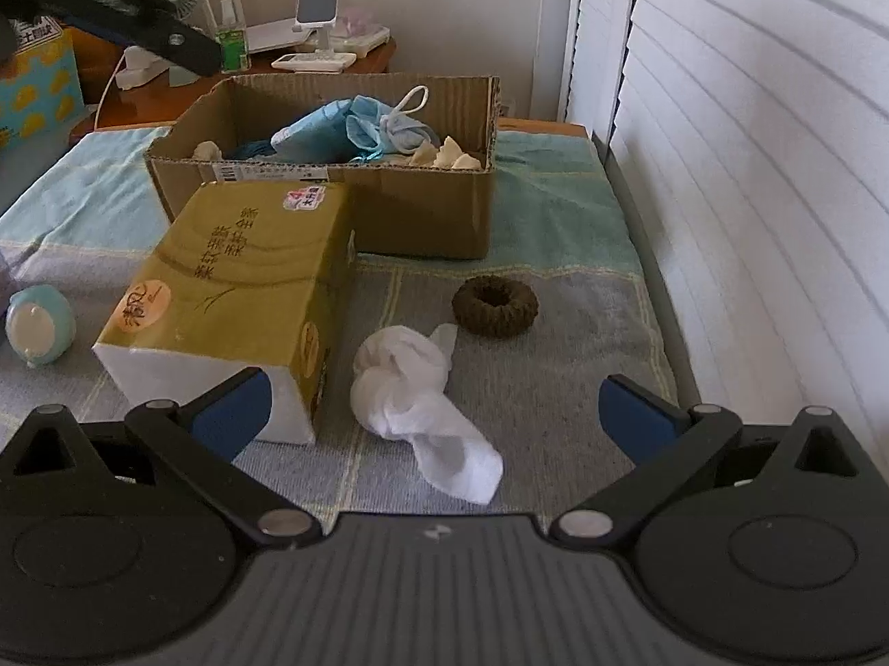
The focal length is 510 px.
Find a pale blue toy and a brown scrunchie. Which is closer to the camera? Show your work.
Pale blue toy: pixel (37, 318), depth ~ 21.9 cm
Brown scrunchie: pixel (490, 305), depth ~ 24.6 cm
Compare the depths: 21.9 < 24.6
Closer to the camera: pale blue toy
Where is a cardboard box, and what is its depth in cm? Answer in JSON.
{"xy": [426, 212], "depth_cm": 28.7}
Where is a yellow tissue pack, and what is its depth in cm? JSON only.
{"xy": [42, 98], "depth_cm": 68.3}
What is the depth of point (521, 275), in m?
0.29
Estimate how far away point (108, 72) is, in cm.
76.4
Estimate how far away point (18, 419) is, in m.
0.21
